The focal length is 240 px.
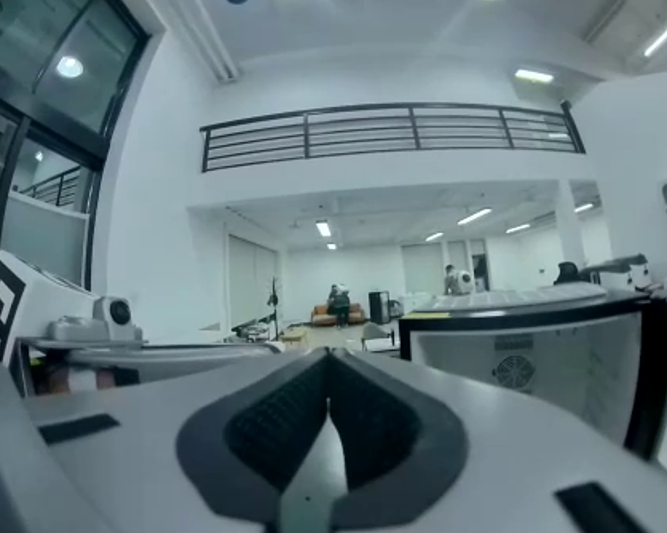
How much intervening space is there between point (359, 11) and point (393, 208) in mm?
3310

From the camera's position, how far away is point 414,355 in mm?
419

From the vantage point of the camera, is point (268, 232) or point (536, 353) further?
point (268, 232)

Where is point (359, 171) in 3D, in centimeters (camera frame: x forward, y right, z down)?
(279.0, 32.8, -116.4)

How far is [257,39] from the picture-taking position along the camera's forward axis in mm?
2670

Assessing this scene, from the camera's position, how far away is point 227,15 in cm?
216.8

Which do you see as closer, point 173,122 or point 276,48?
point 173,122

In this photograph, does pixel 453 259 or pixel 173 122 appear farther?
pixel 453 259

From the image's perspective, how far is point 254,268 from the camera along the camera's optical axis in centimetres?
571.6

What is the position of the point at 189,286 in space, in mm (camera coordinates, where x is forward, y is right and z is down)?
(3024, -1966, 316)

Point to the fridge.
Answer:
(546, 371)

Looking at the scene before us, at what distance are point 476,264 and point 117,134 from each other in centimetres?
863.8

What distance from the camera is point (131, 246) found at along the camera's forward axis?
6.577 feet

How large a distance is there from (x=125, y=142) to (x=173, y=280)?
65.87 inches

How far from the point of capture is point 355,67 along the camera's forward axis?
3115 millimetres

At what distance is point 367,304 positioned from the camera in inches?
290.63

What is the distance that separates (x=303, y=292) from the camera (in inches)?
292.18

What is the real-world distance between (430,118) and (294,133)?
2.021 m
